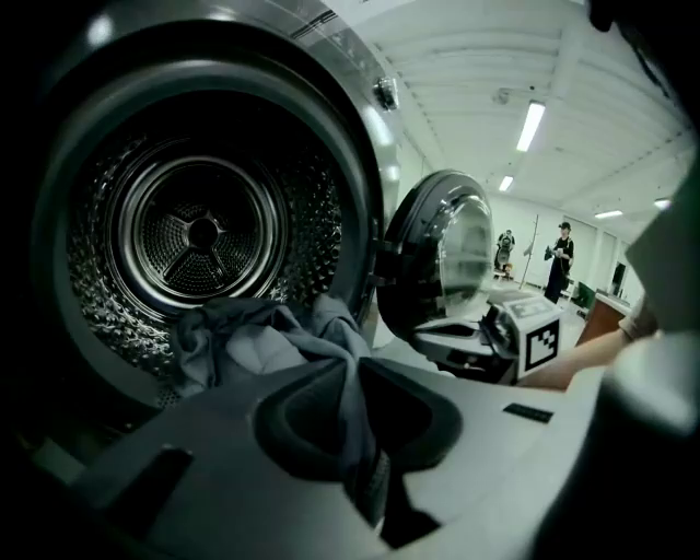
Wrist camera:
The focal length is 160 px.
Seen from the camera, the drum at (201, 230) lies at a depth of 39.3cm.
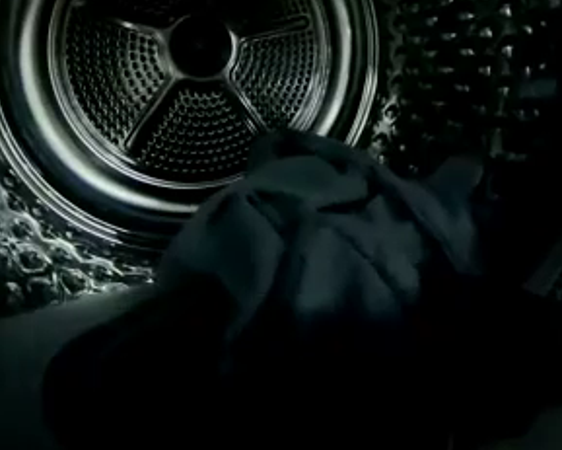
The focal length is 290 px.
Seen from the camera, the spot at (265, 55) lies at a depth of 38.9cm.
